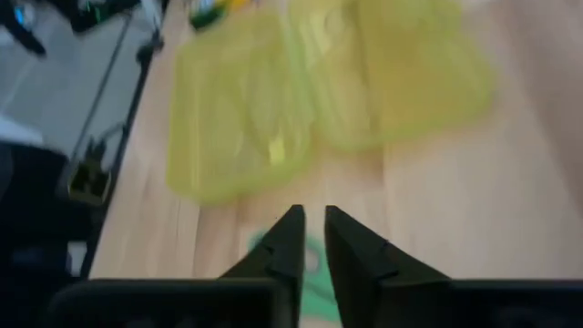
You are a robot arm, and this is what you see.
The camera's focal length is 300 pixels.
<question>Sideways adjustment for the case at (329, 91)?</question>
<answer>right: 29 mm</answer>
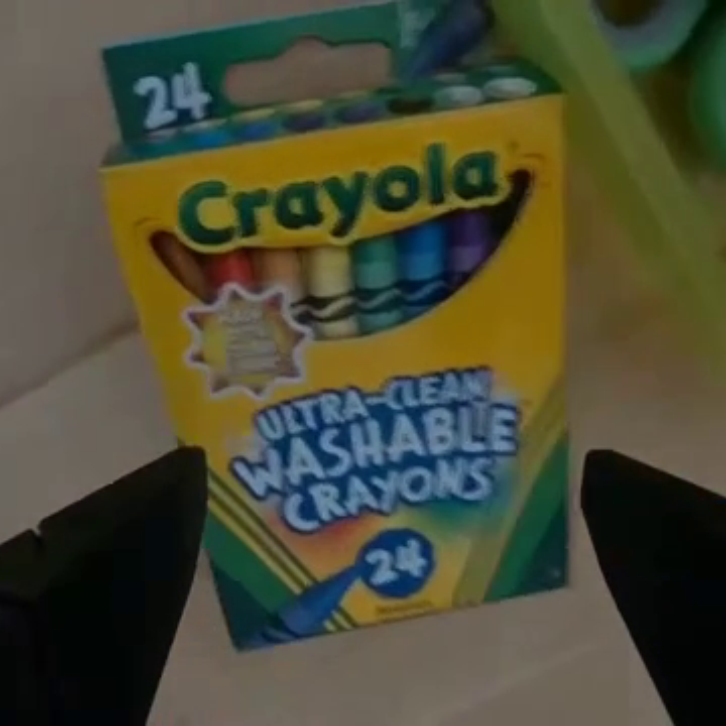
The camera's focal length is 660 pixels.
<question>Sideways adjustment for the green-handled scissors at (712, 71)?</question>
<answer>right: 56 mm</answer>
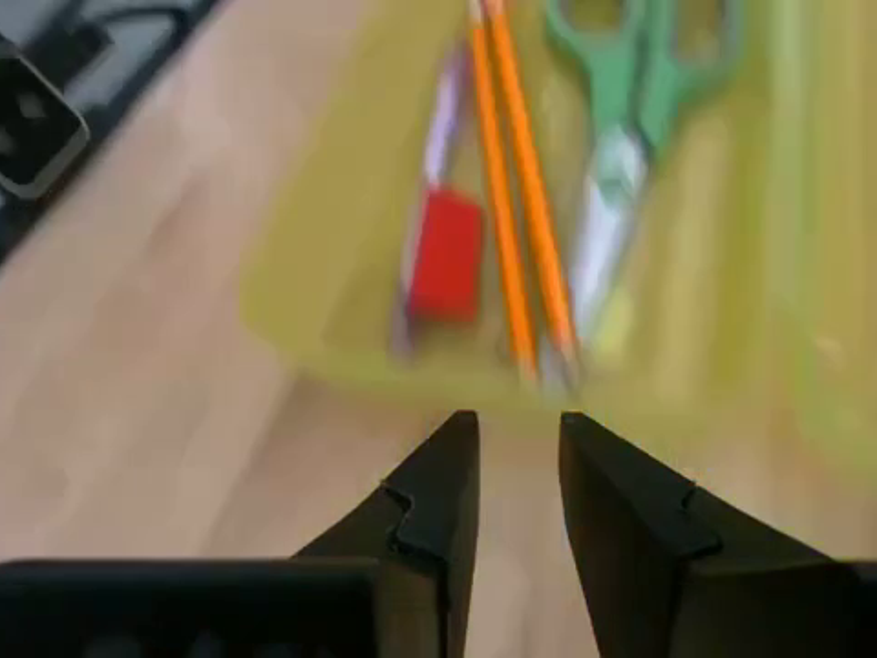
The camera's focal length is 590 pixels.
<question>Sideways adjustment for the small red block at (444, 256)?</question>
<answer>left: 19 mm</answer>
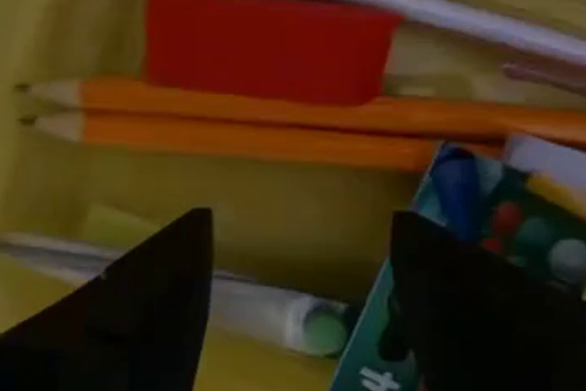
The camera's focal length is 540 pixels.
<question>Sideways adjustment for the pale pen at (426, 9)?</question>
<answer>right: 23 mm</answer>
